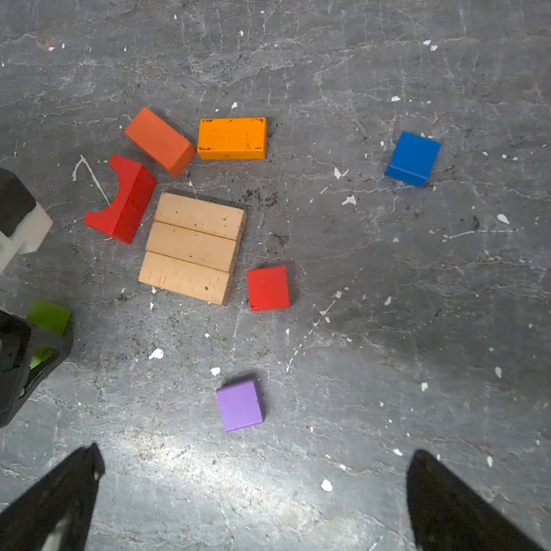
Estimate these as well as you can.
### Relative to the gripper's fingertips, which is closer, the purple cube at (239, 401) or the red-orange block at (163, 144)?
The purple cube.

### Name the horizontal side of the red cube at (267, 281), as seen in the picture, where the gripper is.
Left.

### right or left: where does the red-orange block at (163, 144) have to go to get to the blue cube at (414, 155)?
Right.

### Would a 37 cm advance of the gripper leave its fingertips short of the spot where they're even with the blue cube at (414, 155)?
No.

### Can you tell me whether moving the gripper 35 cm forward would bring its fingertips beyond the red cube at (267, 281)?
Yes.

